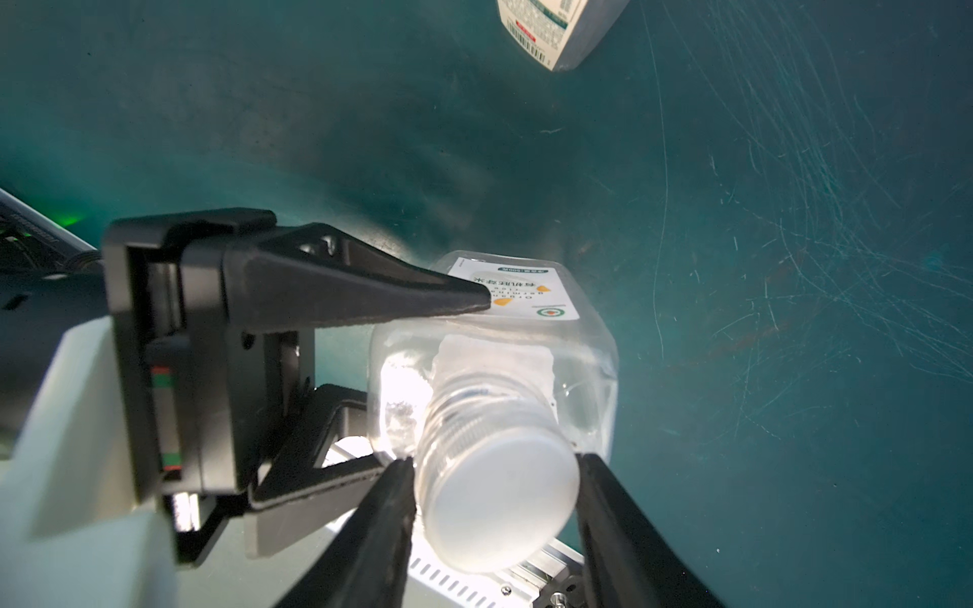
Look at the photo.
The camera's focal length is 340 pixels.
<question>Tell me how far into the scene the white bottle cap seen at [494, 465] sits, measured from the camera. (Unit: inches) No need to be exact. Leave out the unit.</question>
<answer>3</answer>
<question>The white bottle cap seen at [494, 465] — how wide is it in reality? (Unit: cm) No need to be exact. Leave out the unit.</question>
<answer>4</answer>
